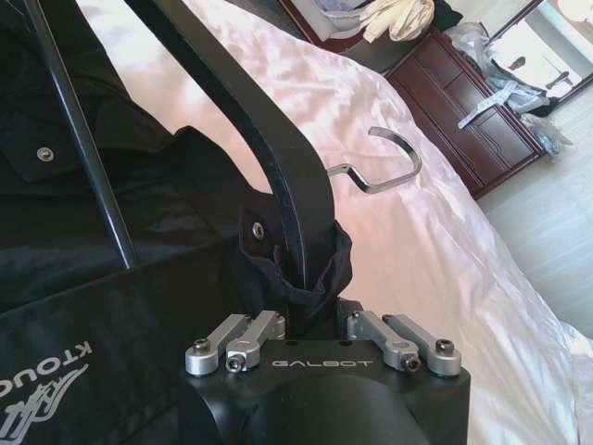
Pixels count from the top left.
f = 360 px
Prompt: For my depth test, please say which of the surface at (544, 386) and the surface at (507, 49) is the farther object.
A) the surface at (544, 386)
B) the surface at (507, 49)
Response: B

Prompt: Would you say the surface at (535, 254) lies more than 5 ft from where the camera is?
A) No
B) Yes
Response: B

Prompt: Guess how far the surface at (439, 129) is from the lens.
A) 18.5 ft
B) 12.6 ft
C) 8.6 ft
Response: C

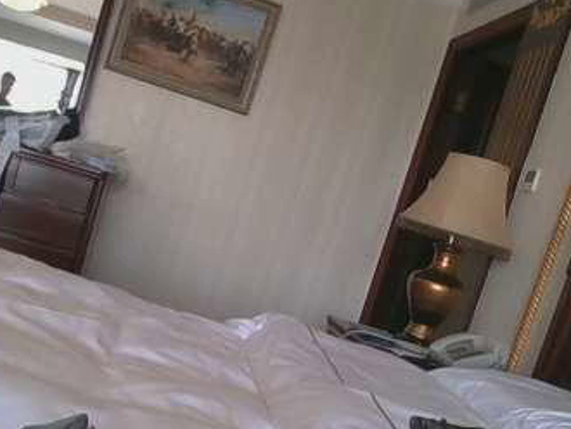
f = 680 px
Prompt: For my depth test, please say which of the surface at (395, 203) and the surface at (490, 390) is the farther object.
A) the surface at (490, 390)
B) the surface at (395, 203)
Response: B

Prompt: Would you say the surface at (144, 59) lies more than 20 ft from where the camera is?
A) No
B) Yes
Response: A

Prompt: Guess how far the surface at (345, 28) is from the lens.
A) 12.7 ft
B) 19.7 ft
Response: A

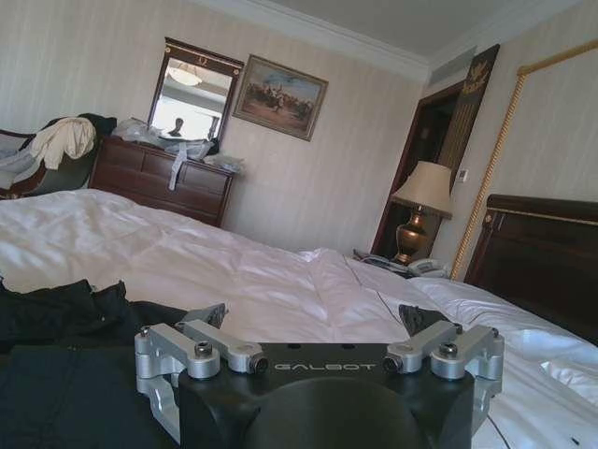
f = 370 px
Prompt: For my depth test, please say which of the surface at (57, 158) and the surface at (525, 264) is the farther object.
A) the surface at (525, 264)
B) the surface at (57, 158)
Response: B

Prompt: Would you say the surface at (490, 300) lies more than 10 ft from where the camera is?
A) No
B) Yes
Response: A

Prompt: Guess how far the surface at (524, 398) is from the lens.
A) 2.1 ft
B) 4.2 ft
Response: A

